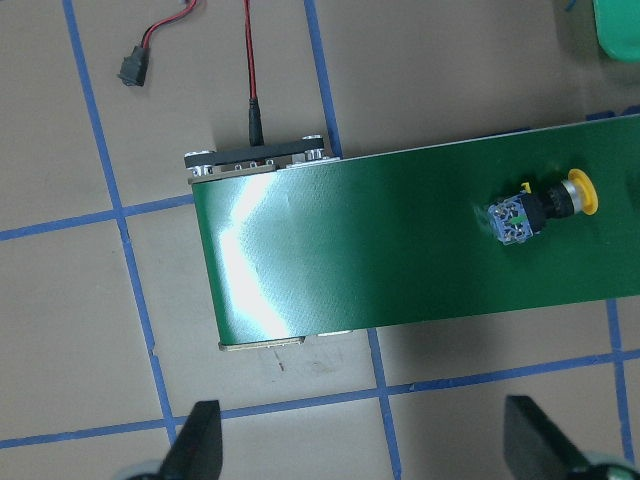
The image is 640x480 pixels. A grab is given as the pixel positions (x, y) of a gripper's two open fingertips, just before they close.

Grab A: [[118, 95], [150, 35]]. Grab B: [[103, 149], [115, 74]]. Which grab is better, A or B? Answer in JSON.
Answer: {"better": "A", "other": "slips"}

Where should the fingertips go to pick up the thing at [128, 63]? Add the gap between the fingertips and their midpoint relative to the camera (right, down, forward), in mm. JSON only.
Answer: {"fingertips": [[117, 62], [155, 72]], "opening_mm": 41, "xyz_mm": [-187, -176, 466]}

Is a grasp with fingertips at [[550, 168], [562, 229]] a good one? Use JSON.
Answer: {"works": true}

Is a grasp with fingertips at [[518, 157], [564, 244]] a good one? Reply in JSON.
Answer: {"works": true}

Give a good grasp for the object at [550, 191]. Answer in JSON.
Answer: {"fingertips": [[521, 172], [550, 233]]}

